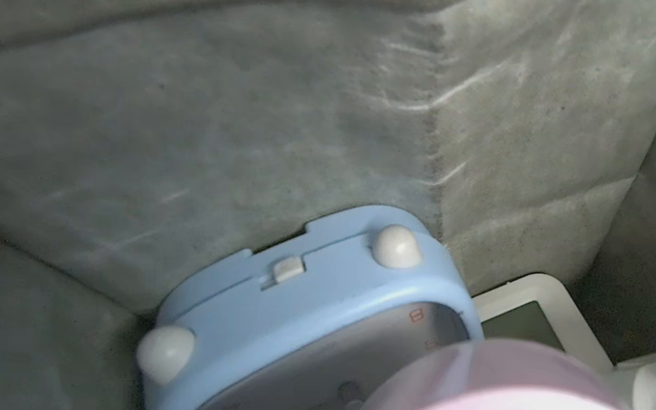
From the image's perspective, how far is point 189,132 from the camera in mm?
106

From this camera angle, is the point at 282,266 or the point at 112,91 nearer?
the point at 112,91

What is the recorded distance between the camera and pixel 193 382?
0.407ft

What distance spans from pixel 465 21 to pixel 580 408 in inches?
2.82

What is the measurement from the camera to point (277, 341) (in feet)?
0.40

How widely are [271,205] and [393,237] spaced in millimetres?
33

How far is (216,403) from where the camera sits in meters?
0.13

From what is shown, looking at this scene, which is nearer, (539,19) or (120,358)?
(539,19)

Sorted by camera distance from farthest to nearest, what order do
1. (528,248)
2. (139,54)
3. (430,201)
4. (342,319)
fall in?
(528,248)
(430,201)
(342,319)
(139,54)

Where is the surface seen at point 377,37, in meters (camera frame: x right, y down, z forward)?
(0.010, -0.031, 0.092)

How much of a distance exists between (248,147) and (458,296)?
0.06m

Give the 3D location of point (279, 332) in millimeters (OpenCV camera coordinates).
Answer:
(-10, 30, 122)

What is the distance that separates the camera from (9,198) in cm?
11.0

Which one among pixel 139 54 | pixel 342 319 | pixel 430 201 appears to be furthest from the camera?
pixel 430 201

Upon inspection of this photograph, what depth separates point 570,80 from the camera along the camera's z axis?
4.68 inches

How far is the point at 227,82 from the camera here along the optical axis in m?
0.10

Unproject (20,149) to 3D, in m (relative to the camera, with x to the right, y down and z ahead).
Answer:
(-0.051, -0.009, 0.101)

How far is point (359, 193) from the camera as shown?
13.5cm

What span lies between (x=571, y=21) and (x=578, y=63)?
0.02 metres

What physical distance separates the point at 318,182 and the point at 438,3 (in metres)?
0.06

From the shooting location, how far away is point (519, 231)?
0.18 metres

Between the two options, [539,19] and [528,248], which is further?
[528,248]
